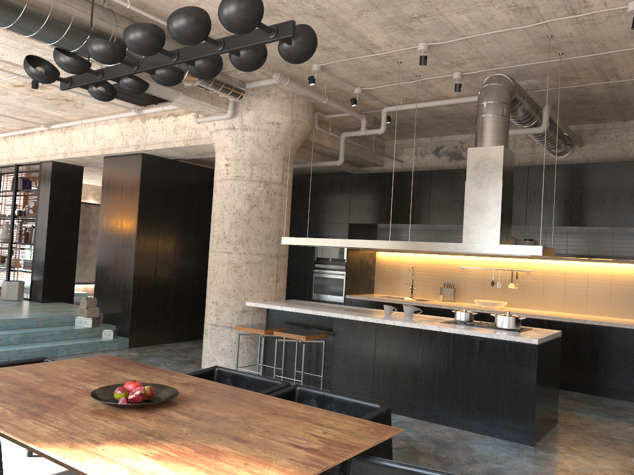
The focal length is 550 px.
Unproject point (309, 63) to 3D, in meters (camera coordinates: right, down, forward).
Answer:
(-0.09, -2.01, 6.34)

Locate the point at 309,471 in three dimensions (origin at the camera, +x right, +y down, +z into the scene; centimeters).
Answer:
(-3, 88, 206)

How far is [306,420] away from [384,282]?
7.43 meters

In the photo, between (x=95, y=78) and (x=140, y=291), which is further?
(x=140, y=291)

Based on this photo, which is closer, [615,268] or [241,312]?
[241,312]

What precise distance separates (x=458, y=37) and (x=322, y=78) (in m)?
1.97

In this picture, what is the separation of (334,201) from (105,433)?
7.45 metres

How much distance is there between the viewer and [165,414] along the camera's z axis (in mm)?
2655

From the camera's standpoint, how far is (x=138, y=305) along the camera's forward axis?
8.53m

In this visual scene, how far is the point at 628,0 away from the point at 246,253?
4800 mm

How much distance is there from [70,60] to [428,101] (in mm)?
5274

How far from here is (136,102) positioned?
5.69 meters

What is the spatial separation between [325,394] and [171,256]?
6192 mm

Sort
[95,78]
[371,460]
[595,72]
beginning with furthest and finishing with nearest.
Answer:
[595,72] > [95,78] > [371,460]

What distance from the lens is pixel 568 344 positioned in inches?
286

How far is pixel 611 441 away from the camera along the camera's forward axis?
515 centimetres

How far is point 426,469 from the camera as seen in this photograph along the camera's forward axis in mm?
2240

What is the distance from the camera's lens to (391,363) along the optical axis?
569cm

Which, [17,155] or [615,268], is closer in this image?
[615,268]

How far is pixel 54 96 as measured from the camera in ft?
25.9

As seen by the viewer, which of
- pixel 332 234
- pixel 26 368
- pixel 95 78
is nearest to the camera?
pixel 95 78

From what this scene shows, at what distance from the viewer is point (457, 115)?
323 inches

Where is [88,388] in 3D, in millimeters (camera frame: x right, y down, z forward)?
(-1275, 840, 3060)
